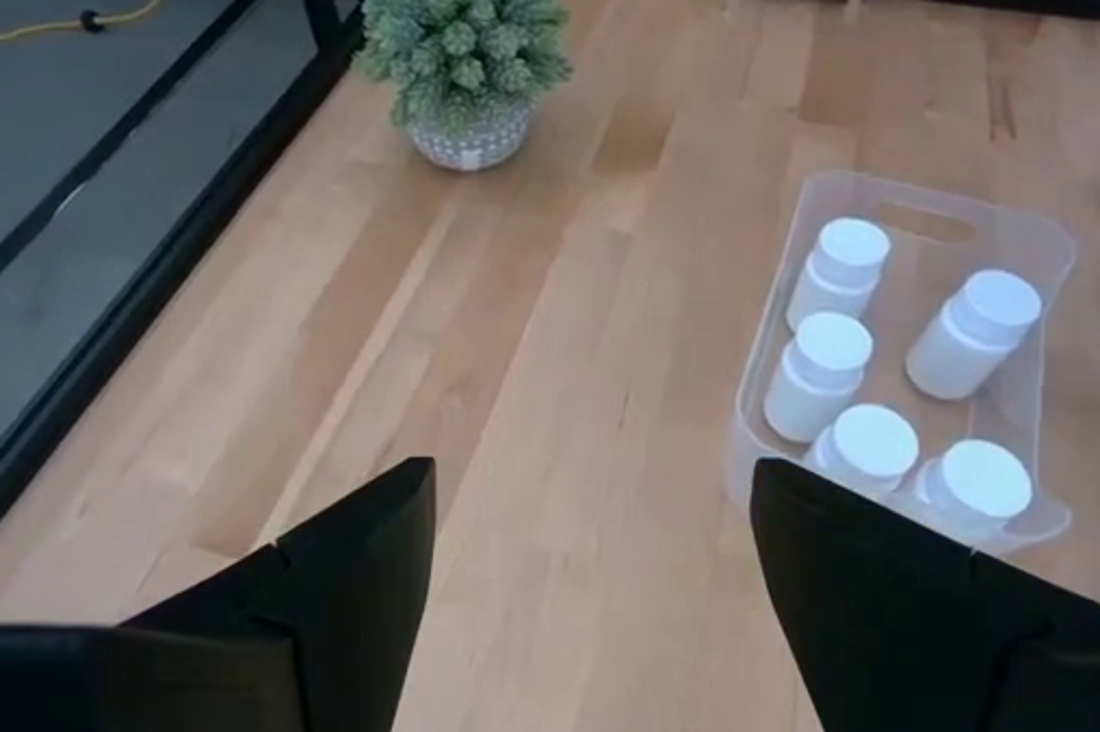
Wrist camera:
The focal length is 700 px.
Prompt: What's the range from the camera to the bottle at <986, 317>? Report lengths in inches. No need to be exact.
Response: 14in

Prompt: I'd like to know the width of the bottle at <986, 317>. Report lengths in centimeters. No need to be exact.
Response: 4cm

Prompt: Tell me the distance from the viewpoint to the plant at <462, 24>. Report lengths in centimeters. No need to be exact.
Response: 45cm

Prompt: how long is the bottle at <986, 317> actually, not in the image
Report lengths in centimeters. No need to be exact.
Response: 8cm

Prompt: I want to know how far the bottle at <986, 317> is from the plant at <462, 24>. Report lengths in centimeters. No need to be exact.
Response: 35cm

